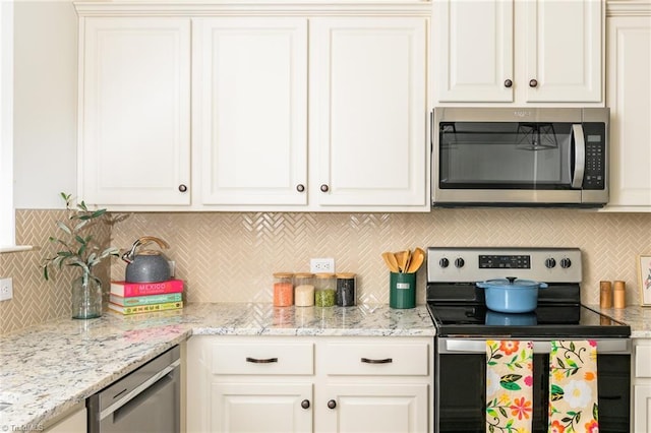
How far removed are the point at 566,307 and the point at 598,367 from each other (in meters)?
0.58

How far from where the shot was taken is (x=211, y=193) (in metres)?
2.48

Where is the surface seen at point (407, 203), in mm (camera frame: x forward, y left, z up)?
(2453, -356, 55)

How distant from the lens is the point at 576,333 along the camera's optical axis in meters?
2.08

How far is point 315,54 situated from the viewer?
248cm

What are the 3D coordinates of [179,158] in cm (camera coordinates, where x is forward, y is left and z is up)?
(248, 64, 26)

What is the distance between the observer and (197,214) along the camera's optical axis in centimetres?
284

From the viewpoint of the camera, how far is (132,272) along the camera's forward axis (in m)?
2.54

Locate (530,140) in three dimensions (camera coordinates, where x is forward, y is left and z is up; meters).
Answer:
(2.40, -0.87, 0.32)

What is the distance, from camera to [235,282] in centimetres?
282

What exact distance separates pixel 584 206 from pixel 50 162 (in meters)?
2.28

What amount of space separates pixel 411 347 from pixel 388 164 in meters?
0.78

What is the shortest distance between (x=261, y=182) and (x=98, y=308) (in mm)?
888

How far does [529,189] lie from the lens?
239 cm

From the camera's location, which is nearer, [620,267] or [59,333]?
[59,333]

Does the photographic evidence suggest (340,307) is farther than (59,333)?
Yes

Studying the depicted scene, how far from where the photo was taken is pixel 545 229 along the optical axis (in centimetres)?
277

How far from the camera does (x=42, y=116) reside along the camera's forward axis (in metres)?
2.31

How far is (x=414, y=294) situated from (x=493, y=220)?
1.83 ft

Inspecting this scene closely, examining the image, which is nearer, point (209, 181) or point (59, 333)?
point (59, 333)

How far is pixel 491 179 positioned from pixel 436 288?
24.4 inches
